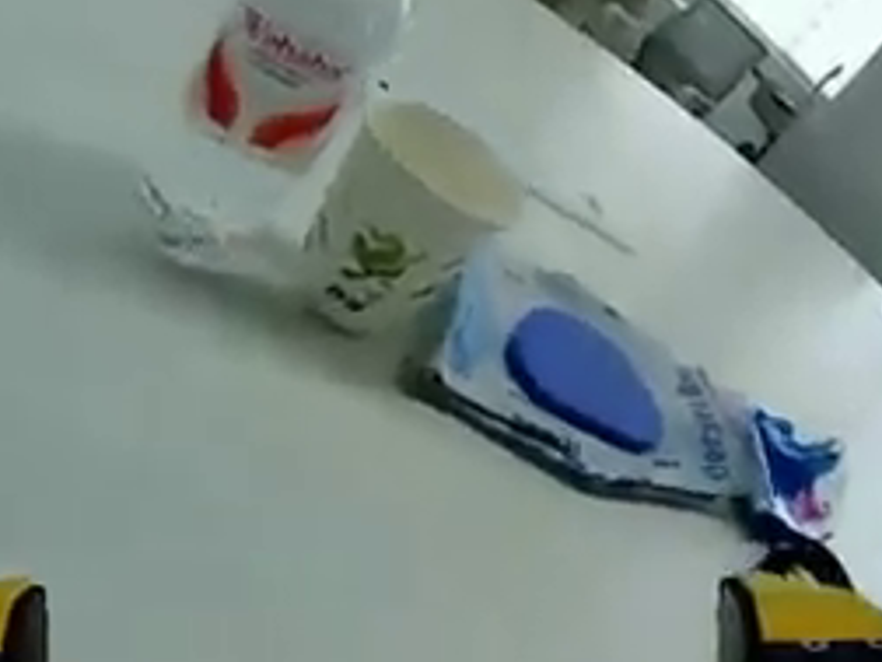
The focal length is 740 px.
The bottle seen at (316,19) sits 21.7 cm from the camera.
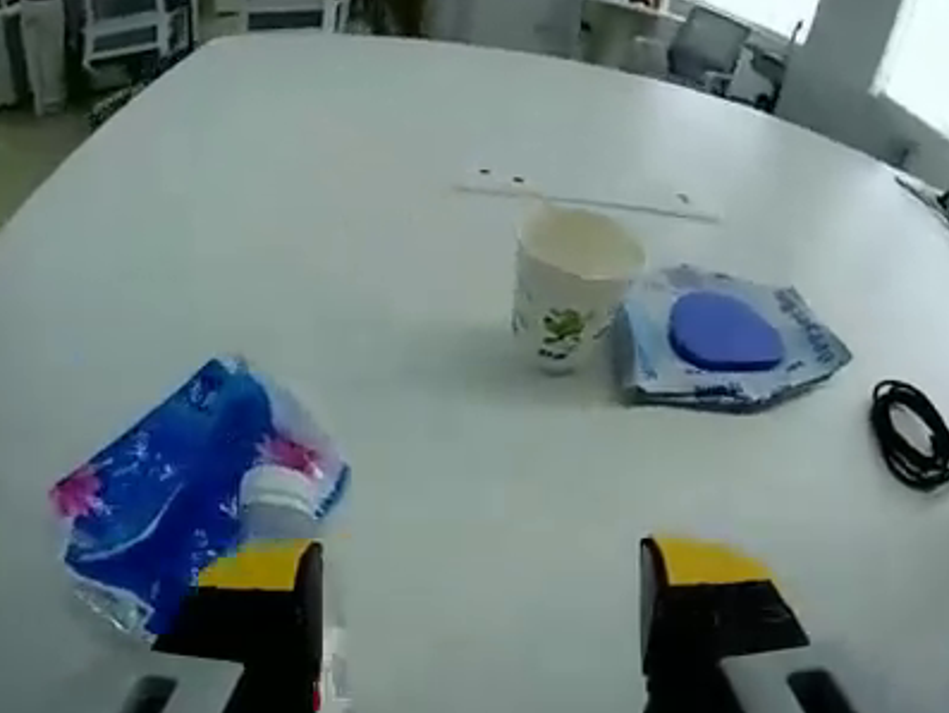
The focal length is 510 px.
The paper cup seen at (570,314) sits 26.8 cm from the camera.
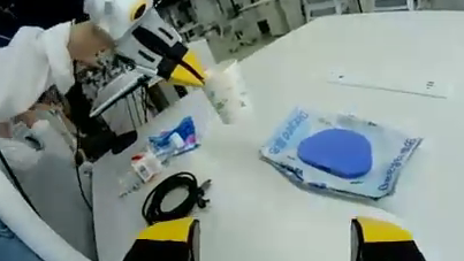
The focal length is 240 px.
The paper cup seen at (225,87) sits 33.3 cm from the camera.
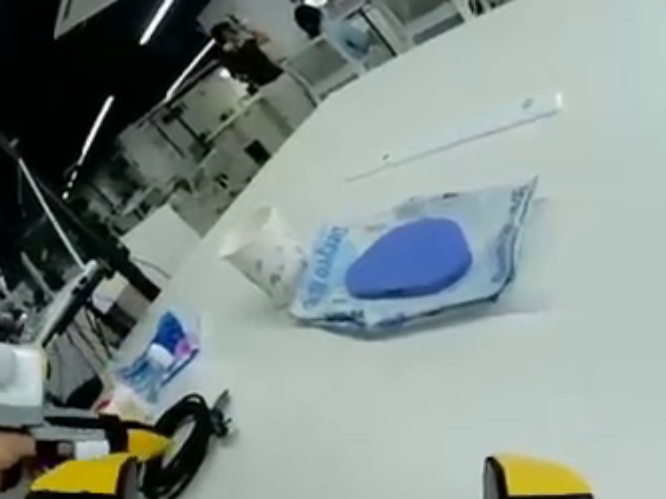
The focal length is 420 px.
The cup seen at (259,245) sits 37.8 cm from the camera.
